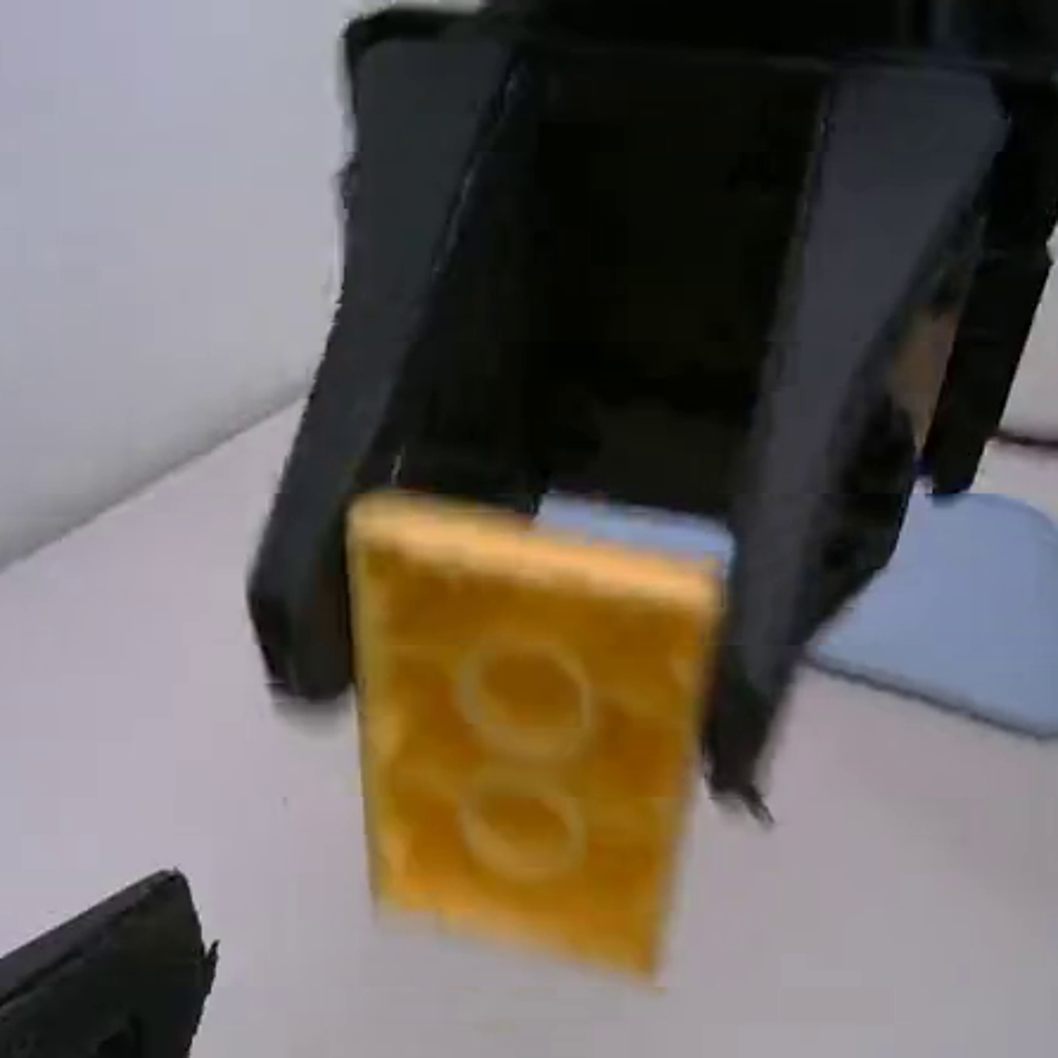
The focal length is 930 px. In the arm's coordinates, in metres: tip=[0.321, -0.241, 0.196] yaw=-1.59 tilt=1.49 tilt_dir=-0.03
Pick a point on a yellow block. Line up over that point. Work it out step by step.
Yellow block: at (530, 748)
Where the gripper would land: (653, 914)
Error right in the image ≈ -0.013 m
Error up in the image ≈ -0.005 m (measured parallel to the ground, though from here the point appears above the landing spot)
Image right, in the arm's axes = (cos(yaw), sin(yaw)) = (cos(-1.59), sin(-1.59)) = (-0.019, -1.000)
Image up, in the arm's axes = (-sin(yaw), cos(yaw)) = (1.000, -0.019)
Move = error right · image right + error up · image up = -0.013 · (-0.019, -1.000) + (-0.005) · (1.000, -0.019) = (-0.005, 0.013) m
Target = tip + move = (0.321, -0.241) + (-0.005, 0.013) = (0.316, -0.228) m
Distance to move = √((-0.005)² + 0.013²) = 0.014 m
Lined up before the move (within 0.02 m)? 0.014 < 0.02, so yes
